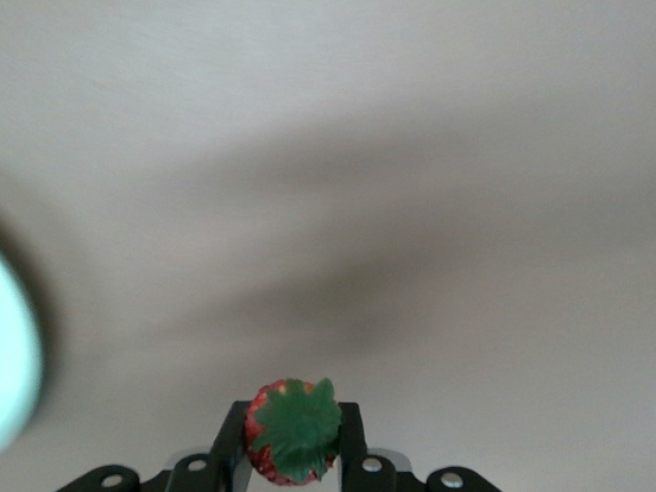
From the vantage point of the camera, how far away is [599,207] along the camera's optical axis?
276 mm

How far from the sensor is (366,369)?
0.30 meters

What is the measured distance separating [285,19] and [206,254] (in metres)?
0.13

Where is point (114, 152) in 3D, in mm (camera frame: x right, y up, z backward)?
(-116, 51, -248)

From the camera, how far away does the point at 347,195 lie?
264 mm

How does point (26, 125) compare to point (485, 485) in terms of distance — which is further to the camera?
point (26, 125)

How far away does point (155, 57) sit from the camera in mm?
236

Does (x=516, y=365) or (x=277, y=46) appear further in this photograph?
(x=516, y=365)

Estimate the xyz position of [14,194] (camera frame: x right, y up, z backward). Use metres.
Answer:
(-0.173, 0.029, -0.251)

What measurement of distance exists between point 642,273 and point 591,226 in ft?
0.17

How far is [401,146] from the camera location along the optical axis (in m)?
0.26

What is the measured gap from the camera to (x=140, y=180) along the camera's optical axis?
0.25 metres

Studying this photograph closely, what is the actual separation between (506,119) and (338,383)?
0.19 meters

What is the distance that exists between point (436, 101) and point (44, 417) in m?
0.31

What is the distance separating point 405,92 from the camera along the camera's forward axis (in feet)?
0.81

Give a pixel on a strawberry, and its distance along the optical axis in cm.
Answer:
(292, 431), 13.3 cm

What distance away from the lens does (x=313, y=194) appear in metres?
0.26

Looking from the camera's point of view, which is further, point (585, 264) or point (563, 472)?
point (563, 472)
